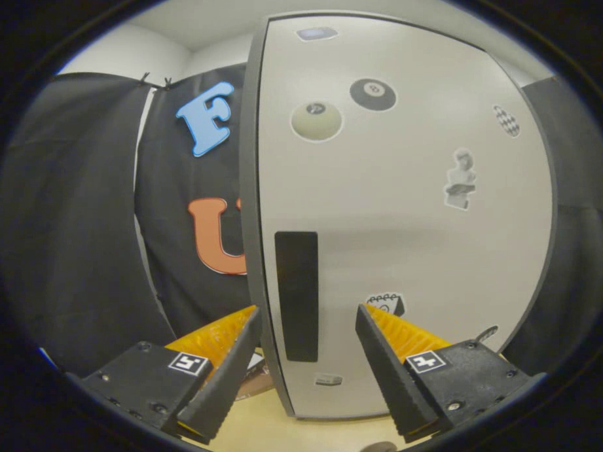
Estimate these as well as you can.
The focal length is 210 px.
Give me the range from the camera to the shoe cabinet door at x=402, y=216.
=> 18.1 centimetres.
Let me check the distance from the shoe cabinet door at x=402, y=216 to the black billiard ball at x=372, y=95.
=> 14.6 centimetres.
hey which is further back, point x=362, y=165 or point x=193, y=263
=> Point x=193, y=263.
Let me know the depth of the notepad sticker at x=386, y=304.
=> 19.4 centimetres.
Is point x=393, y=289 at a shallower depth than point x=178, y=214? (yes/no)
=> Yes.
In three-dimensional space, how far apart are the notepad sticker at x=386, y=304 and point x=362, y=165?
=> 16.2 centimetres.
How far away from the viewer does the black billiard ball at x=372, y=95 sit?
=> 16.5 centimetres.
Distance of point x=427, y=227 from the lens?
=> 17.9 centimetres.
